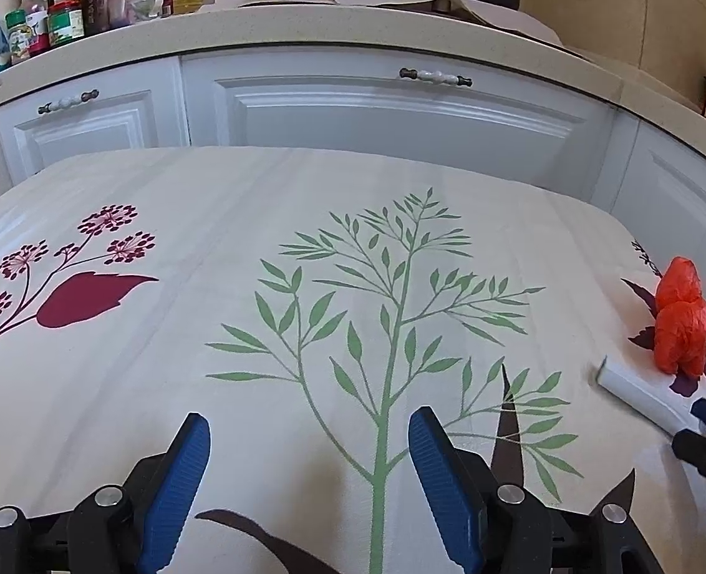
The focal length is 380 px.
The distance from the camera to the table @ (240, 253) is 9 in.
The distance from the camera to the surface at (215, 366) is 7 in.
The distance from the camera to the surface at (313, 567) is 4 in.
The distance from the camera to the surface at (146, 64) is 18 in.
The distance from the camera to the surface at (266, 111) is 22 in.
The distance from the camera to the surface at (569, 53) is 21 in.
